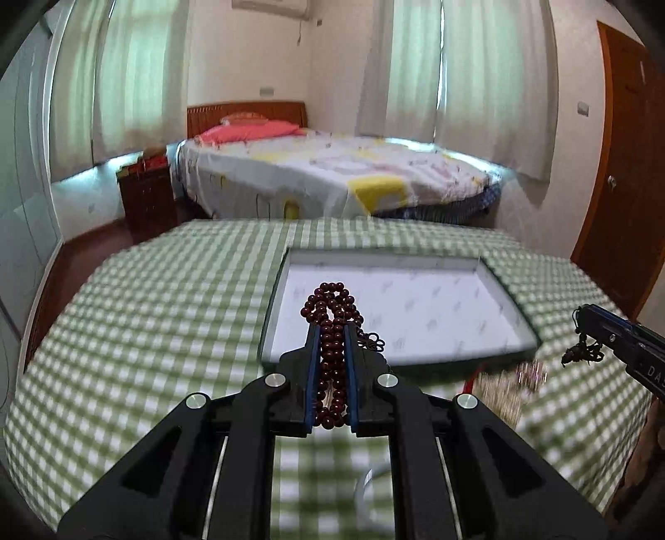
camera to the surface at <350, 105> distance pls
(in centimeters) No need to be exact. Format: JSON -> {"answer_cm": 214}
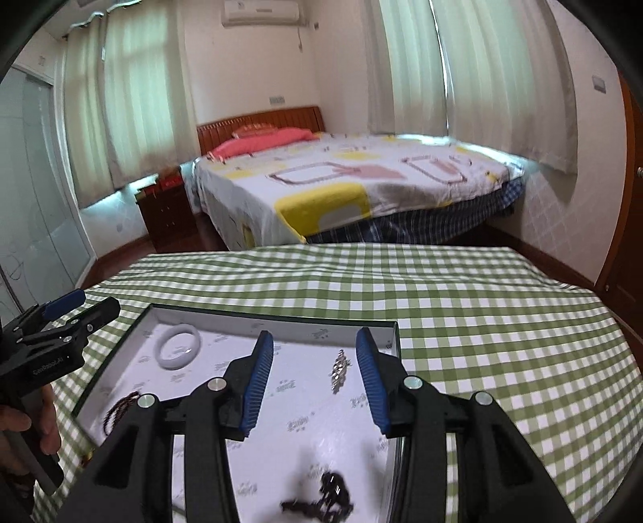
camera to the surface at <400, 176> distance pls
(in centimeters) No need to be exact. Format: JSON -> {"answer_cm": 65}
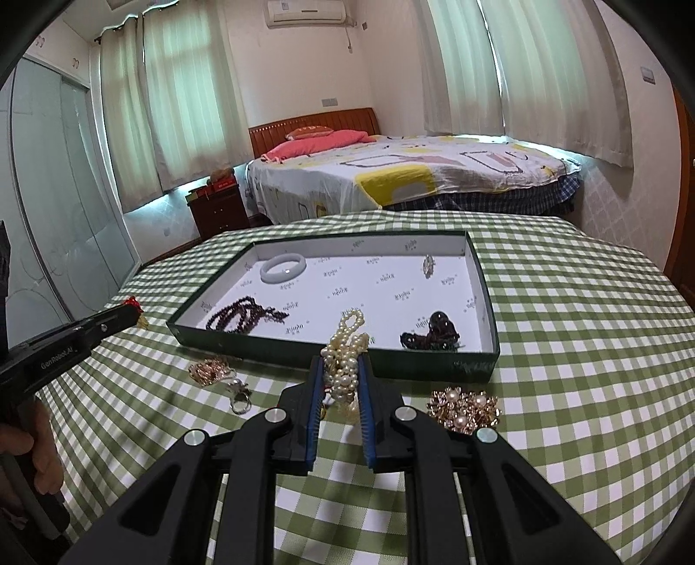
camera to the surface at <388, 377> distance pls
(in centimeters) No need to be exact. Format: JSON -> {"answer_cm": 20}
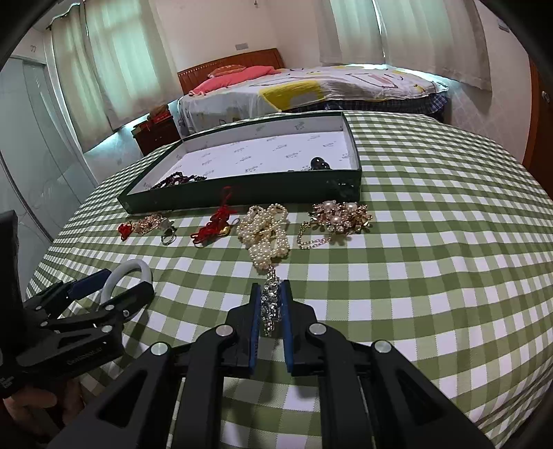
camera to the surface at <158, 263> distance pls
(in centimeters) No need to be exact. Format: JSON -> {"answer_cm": 19}
